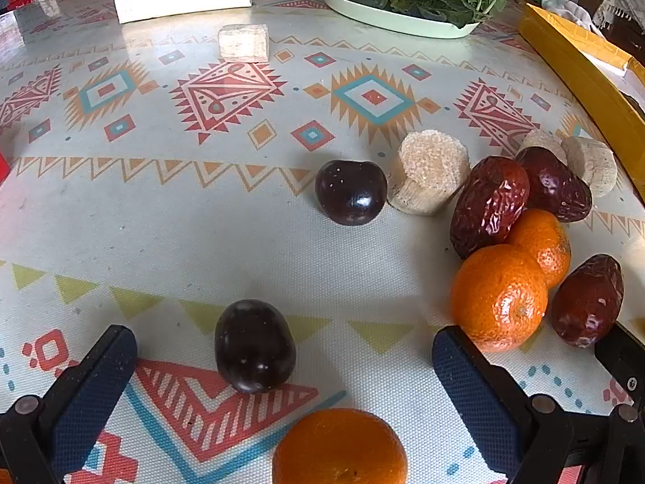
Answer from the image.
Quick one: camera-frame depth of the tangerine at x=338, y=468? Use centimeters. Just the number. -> 6.6
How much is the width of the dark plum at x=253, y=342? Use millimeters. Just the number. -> 23
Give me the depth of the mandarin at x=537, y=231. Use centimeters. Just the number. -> 10.7
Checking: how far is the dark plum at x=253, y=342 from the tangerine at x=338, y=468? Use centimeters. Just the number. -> 4.1
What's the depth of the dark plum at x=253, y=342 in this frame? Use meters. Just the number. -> 0.092
